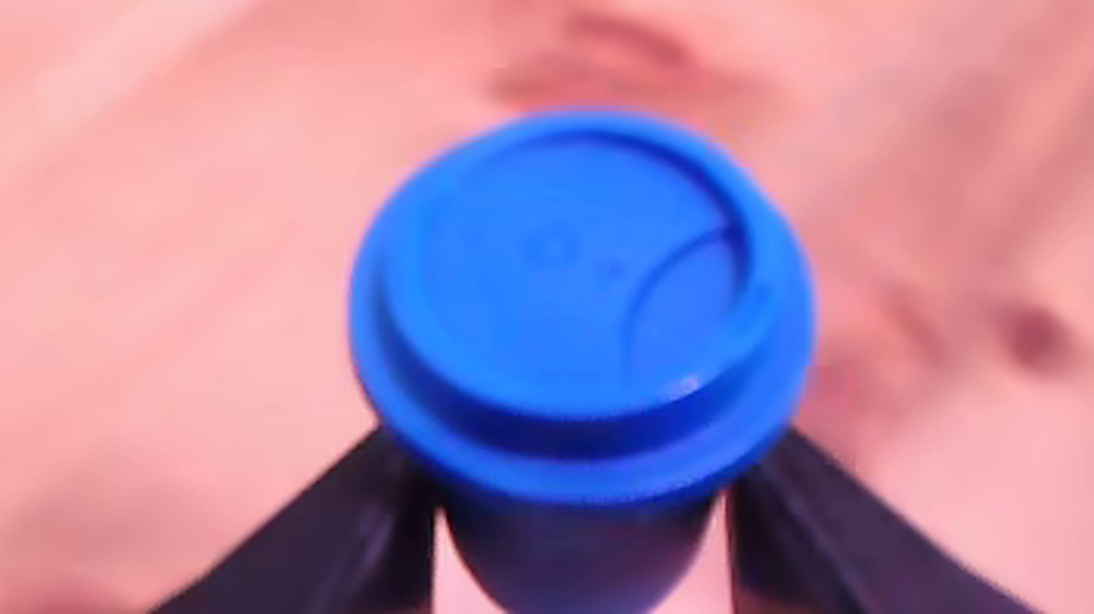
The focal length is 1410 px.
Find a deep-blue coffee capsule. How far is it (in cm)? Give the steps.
Position in the image: (584, 342)
Edges: (418, 461), (793, 230)
Size in the image = sqrt((793 - 418)^2 + (461 - 230)^2) = 440 px
Actual size ≈ 3.2 cm
Distance from the camera = focal length * actual size / size in the image = 1410 * 3.2 / 440 = 10.3 cm
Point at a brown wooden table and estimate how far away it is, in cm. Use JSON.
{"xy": [141, 147], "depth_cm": 23.1}
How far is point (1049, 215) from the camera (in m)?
0.239
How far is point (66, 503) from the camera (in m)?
0.193
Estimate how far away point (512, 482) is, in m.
0.095
